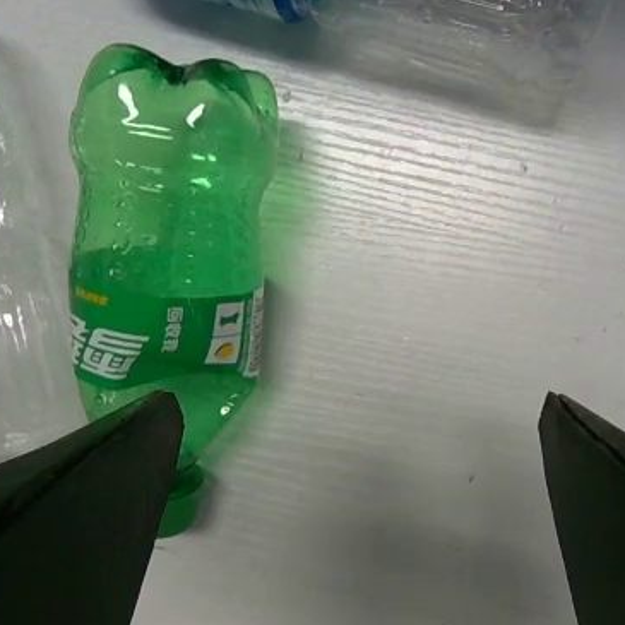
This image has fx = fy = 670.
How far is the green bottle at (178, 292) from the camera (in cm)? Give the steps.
Actual span ≈ 5.6 cm
Edges: (70, 284), (262, 299)
Apparent span = √((262 − 70)² + (299 − 284)²) = 193 px
Distance = focal length × actual span / apparent span = 670 × 5.6 / 193 = 19.4 cm
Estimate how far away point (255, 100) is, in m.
0.196
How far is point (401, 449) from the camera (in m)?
0.246
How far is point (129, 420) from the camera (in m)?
0.125
